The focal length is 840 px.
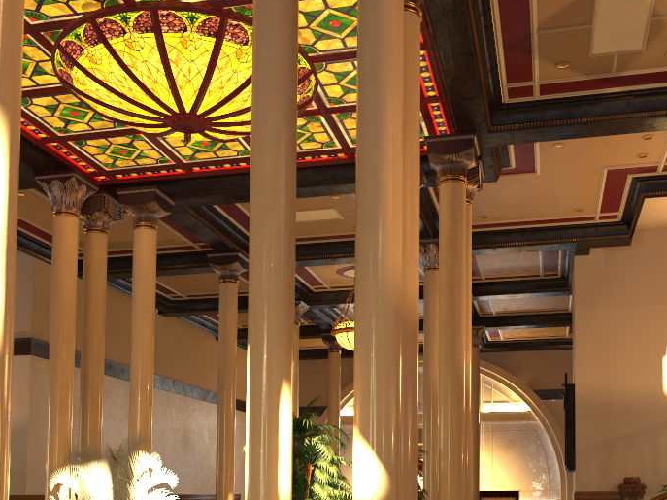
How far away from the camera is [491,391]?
27121mm

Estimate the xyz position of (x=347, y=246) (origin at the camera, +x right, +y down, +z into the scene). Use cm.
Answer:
(25, -5, 1680)

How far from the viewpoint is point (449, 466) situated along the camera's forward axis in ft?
33.8

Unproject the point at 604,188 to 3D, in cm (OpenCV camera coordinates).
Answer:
(434, -96, 1402)

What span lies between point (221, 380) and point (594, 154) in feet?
25.1

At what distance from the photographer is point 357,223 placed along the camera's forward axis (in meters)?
6.40

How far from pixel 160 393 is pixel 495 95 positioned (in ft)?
44.2

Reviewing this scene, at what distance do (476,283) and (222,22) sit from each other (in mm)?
11763

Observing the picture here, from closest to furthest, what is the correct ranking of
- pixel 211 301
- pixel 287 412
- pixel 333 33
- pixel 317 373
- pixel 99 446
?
pixel 287 412
pixel 333 33
pixel 99 446
pixel 211 301
pixel 317 373

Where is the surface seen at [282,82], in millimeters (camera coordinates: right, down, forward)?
(-403, -1218, 6825)

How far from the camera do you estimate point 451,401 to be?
34.5 feet

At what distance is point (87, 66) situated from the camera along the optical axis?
387 inches

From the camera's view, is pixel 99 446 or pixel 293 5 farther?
pixel 99 446

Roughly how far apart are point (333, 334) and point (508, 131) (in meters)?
8.35

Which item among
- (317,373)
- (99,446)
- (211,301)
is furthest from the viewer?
(317,373)

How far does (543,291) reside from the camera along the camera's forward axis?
766 inches

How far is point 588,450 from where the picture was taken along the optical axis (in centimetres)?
1548

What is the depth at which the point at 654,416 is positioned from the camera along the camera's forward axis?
15.4 m

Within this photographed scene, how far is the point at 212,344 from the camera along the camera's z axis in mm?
25022

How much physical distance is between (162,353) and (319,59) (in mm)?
13252

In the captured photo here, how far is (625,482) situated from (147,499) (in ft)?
28.6

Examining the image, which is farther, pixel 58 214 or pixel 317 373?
pixel 317 373

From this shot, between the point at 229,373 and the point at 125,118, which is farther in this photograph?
the point at 229,373
